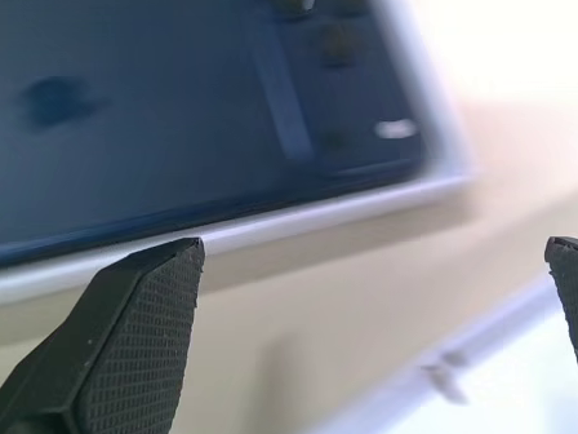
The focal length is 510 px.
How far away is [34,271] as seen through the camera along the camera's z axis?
0.124 m

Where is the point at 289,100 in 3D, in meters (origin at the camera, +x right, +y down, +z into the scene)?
(0.000, -0.035, 0.152)

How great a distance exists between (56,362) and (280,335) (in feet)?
0.241

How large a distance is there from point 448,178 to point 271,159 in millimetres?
56

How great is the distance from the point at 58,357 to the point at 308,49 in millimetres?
121

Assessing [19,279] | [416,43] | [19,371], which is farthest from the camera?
[416,43]

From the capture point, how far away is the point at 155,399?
0.248ft

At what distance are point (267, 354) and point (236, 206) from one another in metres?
0.040

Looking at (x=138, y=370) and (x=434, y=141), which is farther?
(x=434, y=141)

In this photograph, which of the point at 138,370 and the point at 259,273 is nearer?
the point at 138,370

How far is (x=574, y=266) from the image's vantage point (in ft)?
0.286

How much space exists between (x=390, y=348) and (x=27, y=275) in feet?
0.302

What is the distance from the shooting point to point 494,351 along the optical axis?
0.456 feet

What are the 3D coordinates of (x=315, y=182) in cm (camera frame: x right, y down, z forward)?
(0.8, -1.0, 14.6)

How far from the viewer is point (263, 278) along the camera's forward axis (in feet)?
0.444

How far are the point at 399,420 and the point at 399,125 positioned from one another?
0.283 feet

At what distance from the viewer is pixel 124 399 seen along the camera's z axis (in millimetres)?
67

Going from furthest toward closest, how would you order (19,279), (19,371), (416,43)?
(416,43)
(19,279)
(19,371)

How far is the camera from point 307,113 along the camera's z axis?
0.152 m

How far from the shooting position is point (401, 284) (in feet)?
0.471

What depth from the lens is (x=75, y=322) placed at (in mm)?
69

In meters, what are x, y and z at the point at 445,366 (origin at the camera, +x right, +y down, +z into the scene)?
(0.043, 0.041, 0.136)
